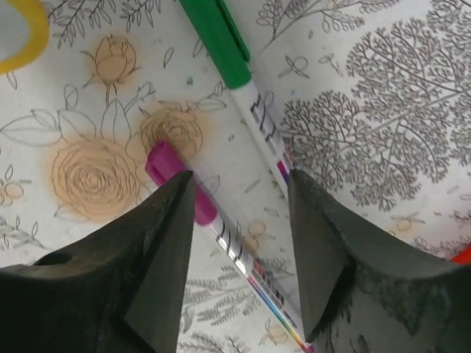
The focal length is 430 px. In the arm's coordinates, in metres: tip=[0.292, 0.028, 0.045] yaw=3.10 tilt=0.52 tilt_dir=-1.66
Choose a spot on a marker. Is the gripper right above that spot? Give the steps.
Marker: pixel (164, 165)
Where the gripper would land: (238, 137)
Error right in the picture ≈ -0.032 m
Error up in the picture ≈ -0.007 m
Picture right, in the arm's axes = (cos(yaw), sin(yaw)) = (cos(3.10), sin(3.10)) = (-0.999, 0.042)
Picture up, in the arm's axes = (-sin(yaw), cos(yaw)) = (-0.042, -0.999)
Move = error right × picture right + error up × picture up = -0.032 × (-0.999, 0.042) + (-0.007) × (-0.042, -0.999) = (0.032, 0.006) m
Goal = tip + move = (0.292, 0.028) + (0.032, 0.006) = (0.324, 0.034) m
Length of the move = √(0.032² + 0.006²) = 0.033 m
Lined up (within 0.02 m)? 0.033 ≥ 0.02, so no
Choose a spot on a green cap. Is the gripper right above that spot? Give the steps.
Green cap: pixel (202, 1)
Where the gripper would land: (238, 137)
Error right in the picture ≈ -0.013 m
Error up in the picture ≈ 0.058 m
Picture right, in the arm's axes = (cos(yaw), sin(yaw)) = (cos(3.10), sin(3.10)) = (-0.999, 0.042)
Picture up, in the arm's axes = (-sin(yaw), cos(yaw)) = (-0.042, -0.999)
Move = error right × picture right + error up × picture up = -0.013 × (-0.999, 0.042) + 0.058 × (-0.042, -0.999) = (0.011, -0.058) m
Goal = tip + move = (0.292, 0.028) + (0.011, -0.058) = (0.303, -0.030) m
Length of the move = √(0.011² + (-0.058)²) = 0.059 m
Lined up (within 0.02 m)? 0.059 ≥ 0.02, so no
